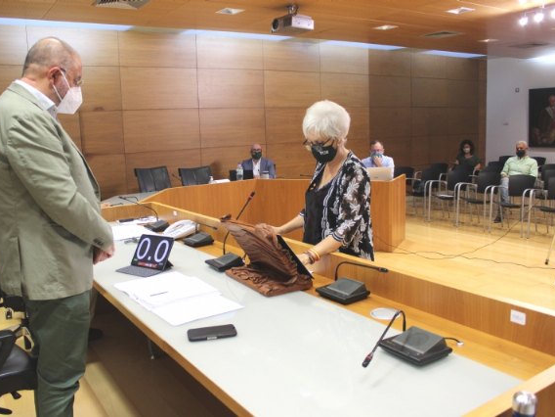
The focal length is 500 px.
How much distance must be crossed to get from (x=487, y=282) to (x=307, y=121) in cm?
322

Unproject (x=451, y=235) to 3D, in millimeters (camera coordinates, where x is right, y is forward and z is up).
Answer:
(2307, 6717, -356)

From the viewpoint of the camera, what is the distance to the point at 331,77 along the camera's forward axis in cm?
937

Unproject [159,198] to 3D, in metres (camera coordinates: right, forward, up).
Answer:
(-1.29, 5.52, 0.11)

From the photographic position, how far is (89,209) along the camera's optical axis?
5.30ft

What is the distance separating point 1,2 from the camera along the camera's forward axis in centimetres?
520

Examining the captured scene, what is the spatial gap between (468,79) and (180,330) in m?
11.6

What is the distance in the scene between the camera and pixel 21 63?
652cm

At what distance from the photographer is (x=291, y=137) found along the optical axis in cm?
903

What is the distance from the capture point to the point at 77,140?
7049mm

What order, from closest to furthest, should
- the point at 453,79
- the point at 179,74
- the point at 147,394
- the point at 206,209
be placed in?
the point at 147,394
the point at 206,209
the point at 179,74
the point at 453,79

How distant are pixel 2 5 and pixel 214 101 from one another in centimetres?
342

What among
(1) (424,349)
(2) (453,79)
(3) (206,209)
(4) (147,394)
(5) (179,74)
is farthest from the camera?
(2) (453,79)

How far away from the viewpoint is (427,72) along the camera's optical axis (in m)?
11.0

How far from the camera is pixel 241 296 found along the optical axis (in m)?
2.03

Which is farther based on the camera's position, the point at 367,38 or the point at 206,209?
the point at 367,38

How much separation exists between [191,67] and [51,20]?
7.07 ft

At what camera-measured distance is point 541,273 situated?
195 inches

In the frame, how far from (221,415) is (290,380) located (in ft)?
4.31

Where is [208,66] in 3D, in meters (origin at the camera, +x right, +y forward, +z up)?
(-1.10, 8.01, 2.26)

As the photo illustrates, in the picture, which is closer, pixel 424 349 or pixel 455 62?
pixel 424 349

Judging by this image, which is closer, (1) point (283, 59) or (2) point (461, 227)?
(2) point (461, 227)

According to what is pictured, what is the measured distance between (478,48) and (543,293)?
7.03 metres
